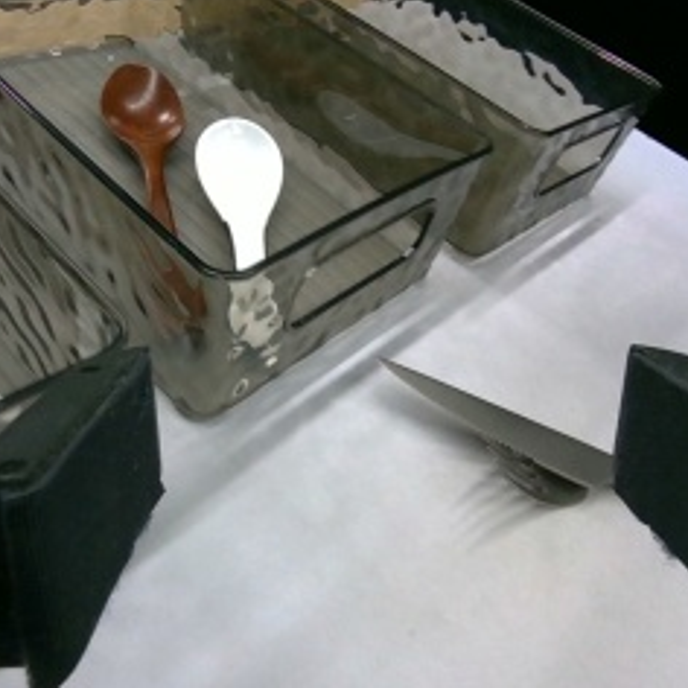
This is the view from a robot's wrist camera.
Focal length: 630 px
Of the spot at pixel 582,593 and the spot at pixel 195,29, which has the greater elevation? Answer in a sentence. The spot at pixel 195,29 is higher.
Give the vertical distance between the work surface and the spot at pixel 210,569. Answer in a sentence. It's 0.0 cm up.
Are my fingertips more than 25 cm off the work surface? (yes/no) No.
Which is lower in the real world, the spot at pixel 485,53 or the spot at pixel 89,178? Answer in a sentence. It's the spot at pixel 485,53.
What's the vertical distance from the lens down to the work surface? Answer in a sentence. The camera is at 19.9 cm.
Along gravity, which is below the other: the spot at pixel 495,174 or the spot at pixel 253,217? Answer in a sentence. The spot at pixel 253,217 is lower.
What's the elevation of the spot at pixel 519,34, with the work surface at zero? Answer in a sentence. It's 5.9 cm up.
